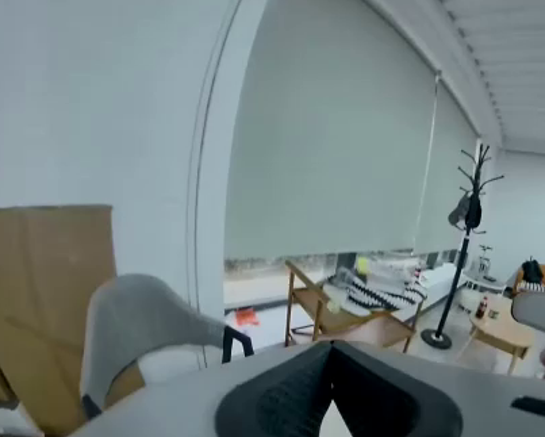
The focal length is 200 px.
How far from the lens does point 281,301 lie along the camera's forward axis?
1.19 metres

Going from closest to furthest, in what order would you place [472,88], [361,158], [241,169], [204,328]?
[204,328] < [241,169] < [361,158] < [472,88]

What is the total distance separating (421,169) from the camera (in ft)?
4.74

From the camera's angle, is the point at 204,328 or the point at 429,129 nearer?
the point at 204,328

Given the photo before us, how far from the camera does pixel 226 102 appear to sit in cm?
67.1

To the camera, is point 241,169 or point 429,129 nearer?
point 241,169

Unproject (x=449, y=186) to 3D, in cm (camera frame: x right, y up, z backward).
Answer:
(194.8, 44.1, -174.6)

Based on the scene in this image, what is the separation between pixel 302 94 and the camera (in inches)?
36.90

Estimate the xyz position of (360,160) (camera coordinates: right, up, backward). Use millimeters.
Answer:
(514, 368, -1146)

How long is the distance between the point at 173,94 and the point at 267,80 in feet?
1.40

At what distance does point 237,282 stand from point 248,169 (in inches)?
24.97

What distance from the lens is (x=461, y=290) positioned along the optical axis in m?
1.89

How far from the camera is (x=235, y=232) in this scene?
926 millimetres

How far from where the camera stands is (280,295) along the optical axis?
3.892ft

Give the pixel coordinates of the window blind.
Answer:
[329, 126]

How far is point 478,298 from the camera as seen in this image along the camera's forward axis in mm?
1511

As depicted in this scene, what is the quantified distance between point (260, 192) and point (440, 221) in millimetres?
2051

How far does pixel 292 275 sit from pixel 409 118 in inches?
58.27
